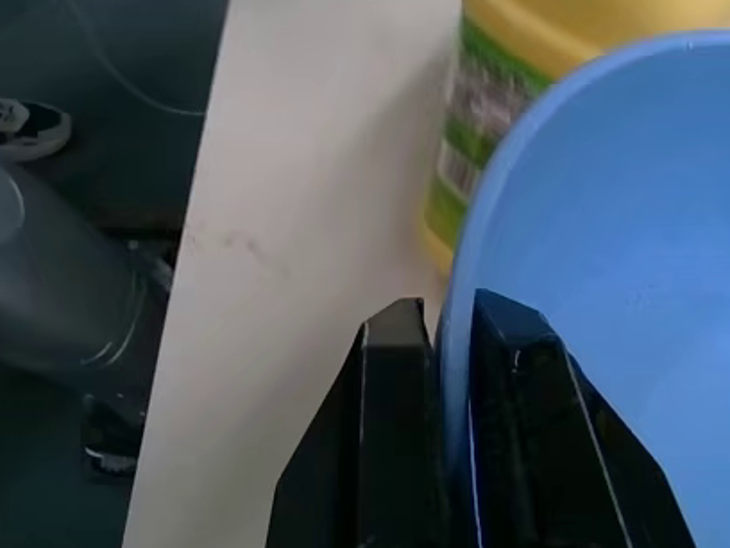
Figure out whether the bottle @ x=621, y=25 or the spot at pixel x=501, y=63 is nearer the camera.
the bottle @ x=621, y=25

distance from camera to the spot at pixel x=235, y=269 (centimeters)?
29.1 centimeters

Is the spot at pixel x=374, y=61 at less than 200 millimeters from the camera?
no

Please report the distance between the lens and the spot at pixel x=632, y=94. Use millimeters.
104 millimeters

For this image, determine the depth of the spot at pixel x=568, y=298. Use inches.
5.2 inches

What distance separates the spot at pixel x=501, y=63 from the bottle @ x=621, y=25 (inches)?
1.3 inches

